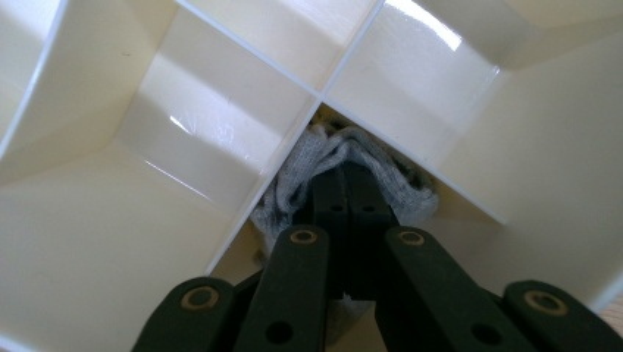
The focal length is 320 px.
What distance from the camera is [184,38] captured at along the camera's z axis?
113mm

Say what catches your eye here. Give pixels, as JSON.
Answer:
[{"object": "grey knit cloth", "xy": [306, 162]}]

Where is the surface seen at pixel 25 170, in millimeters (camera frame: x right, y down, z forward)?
(-78, -1, 86)

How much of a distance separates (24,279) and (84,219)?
2.5 centimetres

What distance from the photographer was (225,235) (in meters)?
0.120

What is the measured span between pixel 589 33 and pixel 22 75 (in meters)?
0.188

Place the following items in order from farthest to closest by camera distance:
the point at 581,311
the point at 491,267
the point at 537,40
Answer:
the point at 537,40 > the point at 491,267 > the point at 581,311

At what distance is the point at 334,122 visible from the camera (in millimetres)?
107

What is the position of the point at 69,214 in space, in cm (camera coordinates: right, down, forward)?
(-6.6, 1.1, 8.7)

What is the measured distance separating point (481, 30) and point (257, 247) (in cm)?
11.8

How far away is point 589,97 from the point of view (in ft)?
0.263

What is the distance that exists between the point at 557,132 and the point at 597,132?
0.010 meters

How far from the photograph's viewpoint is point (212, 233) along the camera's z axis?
0.118m

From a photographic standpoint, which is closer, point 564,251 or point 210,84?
point 564,251

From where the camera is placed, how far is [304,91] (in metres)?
0.118

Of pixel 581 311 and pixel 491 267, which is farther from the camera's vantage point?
pixel 491 267

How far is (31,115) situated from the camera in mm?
77

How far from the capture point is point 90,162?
0.110 metres
